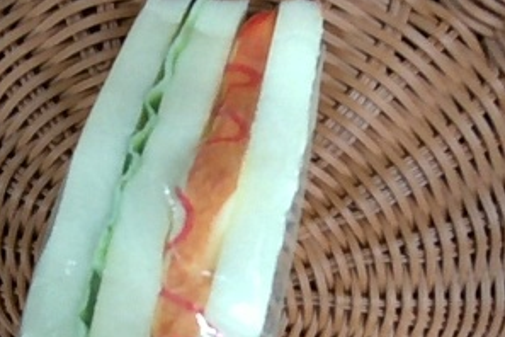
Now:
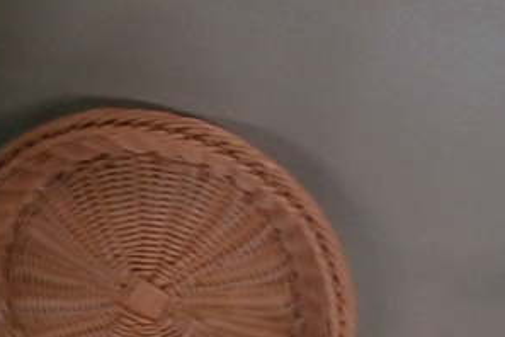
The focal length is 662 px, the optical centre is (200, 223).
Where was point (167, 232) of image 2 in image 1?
hidden
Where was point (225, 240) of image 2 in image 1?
[423, 196]
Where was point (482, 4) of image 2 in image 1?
out of view
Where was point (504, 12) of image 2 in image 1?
out of view
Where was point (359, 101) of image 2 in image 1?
out of view
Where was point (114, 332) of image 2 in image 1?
out of view
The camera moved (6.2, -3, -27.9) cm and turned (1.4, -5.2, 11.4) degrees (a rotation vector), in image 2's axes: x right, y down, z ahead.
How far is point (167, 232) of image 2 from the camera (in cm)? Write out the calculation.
Match in image 1: hidden, so can't triangulate
Depth by eye ≈ 46.8 cm
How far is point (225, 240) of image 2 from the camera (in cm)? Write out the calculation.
Match in image 1: (423, 196)
Lens distortion: small
With the camera's turn undone = (423, 196) rotated by (-1.4, 5.2, -11.4) degrees = (483, 160)
Parallax in x = 483 − 225 = 258 px
Pixels from centre = 483 − 200 = 283 px
Depth = (focal length × move right − pixels from centre × move ahead) / parallax = (662 × 6.2 − 283 × (-27.9)) / 258 = (4104.4 − (-7895.7)) / 258 = 12000.1 / 258 = 46.5 cm
